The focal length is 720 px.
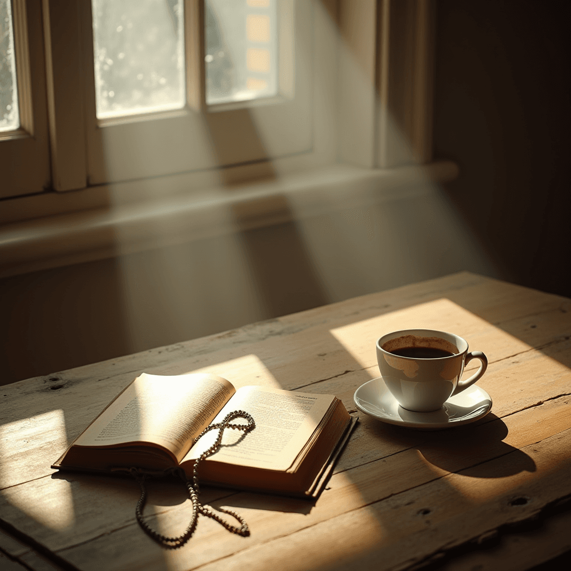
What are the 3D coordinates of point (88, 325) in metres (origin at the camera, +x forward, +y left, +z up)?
(1.50, 0.41, -0.08)

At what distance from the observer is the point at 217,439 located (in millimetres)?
807

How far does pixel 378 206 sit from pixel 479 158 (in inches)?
14.7

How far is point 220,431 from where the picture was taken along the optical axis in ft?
2.69

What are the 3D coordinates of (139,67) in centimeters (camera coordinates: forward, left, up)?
(154, 31, 47)

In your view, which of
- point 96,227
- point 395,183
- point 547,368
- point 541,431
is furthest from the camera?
point 395,183

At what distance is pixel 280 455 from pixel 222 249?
0.92m

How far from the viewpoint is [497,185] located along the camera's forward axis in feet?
6.83

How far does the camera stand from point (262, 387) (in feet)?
3.08

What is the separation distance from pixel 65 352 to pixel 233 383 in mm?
612

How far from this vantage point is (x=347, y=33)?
5.87ft

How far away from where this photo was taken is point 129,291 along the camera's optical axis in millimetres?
1531

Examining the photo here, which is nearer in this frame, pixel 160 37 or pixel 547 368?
pixel 547 368

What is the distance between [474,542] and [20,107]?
118 cm

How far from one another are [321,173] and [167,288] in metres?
0.50

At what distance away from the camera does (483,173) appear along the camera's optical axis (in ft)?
6.68

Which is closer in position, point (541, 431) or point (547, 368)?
point (541, 431)

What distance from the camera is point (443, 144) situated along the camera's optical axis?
6.35ft

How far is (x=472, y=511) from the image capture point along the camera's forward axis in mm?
713

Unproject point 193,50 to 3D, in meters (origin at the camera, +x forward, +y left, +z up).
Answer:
(1.58, 0.20, 0.52)

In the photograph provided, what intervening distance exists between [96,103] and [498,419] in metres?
1.03

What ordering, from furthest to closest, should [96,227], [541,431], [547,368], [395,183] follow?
[395,183] → [96,227] → [547,368] → [541,431]

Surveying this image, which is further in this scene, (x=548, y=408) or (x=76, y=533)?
(x=548, y=408)
